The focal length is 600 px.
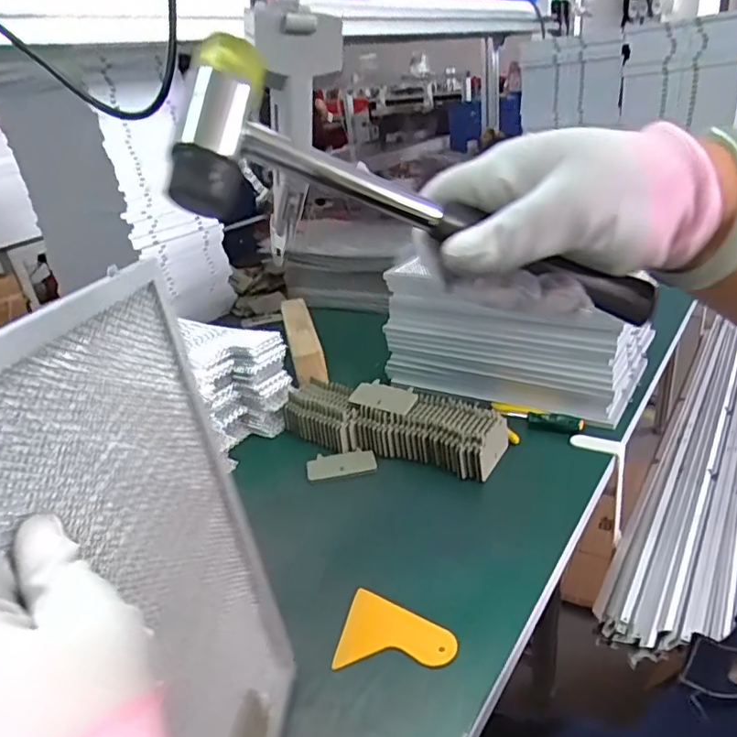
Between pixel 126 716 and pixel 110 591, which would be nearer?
pixel 126 716

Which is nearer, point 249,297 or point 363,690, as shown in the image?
point 363,690

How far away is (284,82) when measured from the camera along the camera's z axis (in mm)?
434

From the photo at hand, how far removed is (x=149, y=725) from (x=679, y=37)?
1.295m

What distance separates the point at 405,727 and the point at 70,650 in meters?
0.323

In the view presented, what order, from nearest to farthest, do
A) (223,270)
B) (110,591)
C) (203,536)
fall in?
(110,591) < (203,536) < (223,270)

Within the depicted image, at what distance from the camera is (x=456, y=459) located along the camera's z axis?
0.692 m

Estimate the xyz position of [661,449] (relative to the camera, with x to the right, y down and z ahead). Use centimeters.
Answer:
(45.6, 12.7, 91.3)

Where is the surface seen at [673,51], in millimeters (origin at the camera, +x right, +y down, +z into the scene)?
(550, -570, 1086)

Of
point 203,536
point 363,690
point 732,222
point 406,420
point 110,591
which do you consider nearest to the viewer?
point 110,591

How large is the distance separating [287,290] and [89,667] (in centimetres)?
116.2

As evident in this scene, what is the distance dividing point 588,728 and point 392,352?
54.8cm

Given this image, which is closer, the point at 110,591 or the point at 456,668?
the point at 110,591

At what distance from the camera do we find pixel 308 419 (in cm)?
78.8

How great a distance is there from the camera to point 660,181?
0.233 m

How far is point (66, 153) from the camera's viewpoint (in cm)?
114.6

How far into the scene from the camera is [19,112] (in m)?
1.124

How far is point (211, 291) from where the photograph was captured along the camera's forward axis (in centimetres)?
127.8

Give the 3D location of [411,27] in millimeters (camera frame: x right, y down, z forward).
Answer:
(93, -727, 1303)

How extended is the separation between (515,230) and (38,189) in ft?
4.158

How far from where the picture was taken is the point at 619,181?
0.226 meters

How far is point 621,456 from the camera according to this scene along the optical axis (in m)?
0.704

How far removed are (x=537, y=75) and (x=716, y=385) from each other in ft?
2.236
